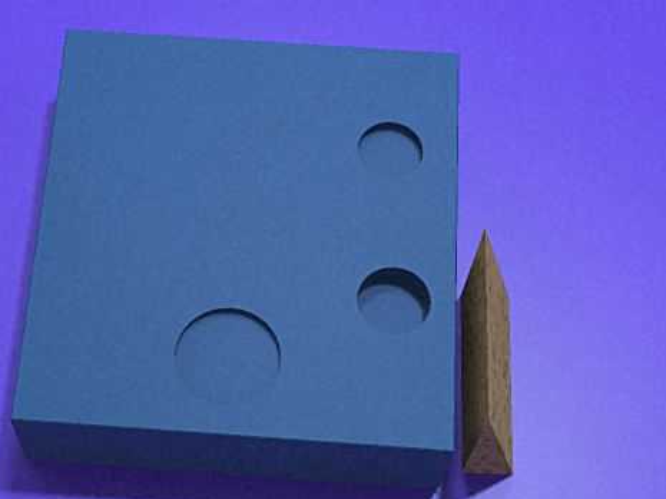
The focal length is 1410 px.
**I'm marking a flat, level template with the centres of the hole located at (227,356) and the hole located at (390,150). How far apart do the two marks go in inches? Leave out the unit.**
4

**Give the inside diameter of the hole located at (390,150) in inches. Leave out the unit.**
1

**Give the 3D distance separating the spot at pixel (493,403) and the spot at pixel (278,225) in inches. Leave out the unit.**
4

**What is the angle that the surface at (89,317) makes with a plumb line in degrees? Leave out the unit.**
90

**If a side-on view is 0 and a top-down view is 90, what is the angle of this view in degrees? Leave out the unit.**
63

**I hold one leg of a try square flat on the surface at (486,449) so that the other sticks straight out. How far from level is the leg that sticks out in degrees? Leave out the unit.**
0

